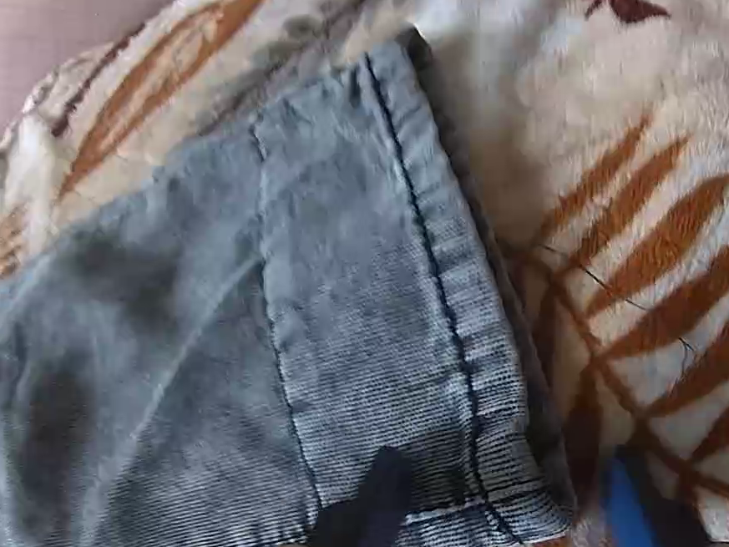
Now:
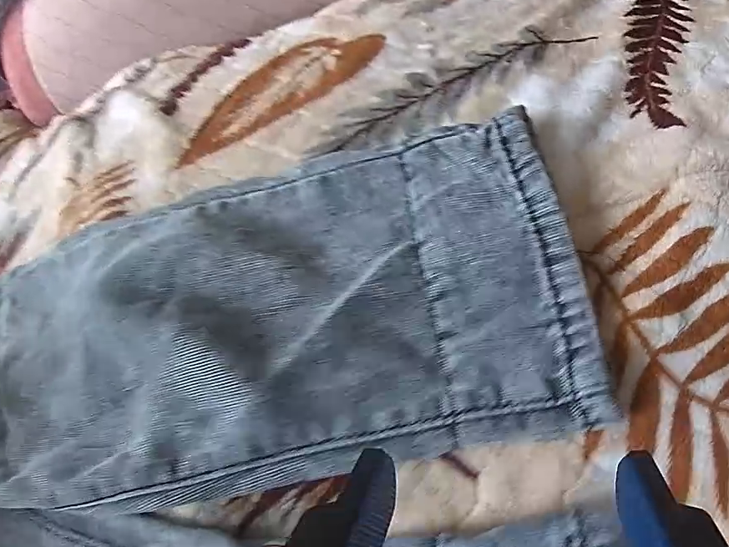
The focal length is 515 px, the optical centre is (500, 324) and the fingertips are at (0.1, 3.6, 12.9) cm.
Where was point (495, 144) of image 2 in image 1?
[365, 91]
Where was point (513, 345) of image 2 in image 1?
[394, 417]
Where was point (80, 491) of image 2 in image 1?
out of view
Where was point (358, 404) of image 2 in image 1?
[209, 516]
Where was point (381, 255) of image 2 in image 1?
[224, 284]
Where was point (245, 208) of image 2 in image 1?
[99, 236]
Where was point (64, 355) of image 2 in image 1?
out of view
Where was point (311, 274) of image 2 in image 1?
[153, 321]
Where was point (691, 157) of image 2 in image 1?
[683, 62]
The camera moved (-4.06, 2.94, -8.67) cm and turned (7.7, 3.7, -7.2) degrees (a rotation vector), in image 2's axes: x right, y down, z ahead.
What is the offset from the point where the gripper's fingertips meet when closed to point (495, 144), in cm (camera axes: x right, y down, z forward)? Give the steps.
Match in image 1: (365, 91)
Lens distortion: large, but it has little effect on this depth
With the camera's turn undone = (365, 91) rotated by (-7.7, -3.7, 7.2) degrees = (362, 151)
Shift in x = 362 - 495 = -133 px
Pixels from centre = 362 - 500 = -138 px
Depth = (focal length · move right - pixels from centre · move ahead) / shift = (515 · (-4.06) - (-138) · (-8.67)) / (-133) = (-2090.9 - 1196.46) / (-133) = -3287.36 / (-133) = 24.7 cm
Right of the camera ≈ -0.2 cm
Down from the camera ≈ -9.0 cm
Offset = (right, down, depth) - fingertips = (-0.2, -9.0, 24.7) - (0.1, 3.6, 12.9) = (-0.3, -12.6, 11.8) cm
Between the fingers? no
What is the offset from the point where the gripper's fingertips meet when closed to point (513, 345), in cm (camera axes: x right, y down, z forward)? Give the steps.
Match in image 1: (394, 417)
Lens distortion: small
With the camera's turn undone = (394, 417) rotated by (-7.7, -3.7, 7.2) degrees = (339, 476)
Shift in x = 339 - 513 = -174 px
Pixels from centre = 339 - 500 = -161 px
Depth = (focal length · move right - pixels from centre · move ahead) / shift = (515 · (-4.06) - (-161) · (-8.67)) / (-174) = (-2090.9 - 1395.87) / (-174) = -3486.77 / (-174) = 20.0 cm
Right of the camera = (x - centre x) · depth / focal length = (513 - 500) · 20.0 / 515 = 0.5 cm
Down from the camera = (y - centre y) · depth / focal length = (345 - 324) · 20.0 / 515 = 0.8 cm
Offset = (right, down, depth) - fingertips = (0.5, 0.8, 20.0) - (0.1, 3.6, 12.9) = (0.4, -2.8, 7.1) cm
Between the fingers? no
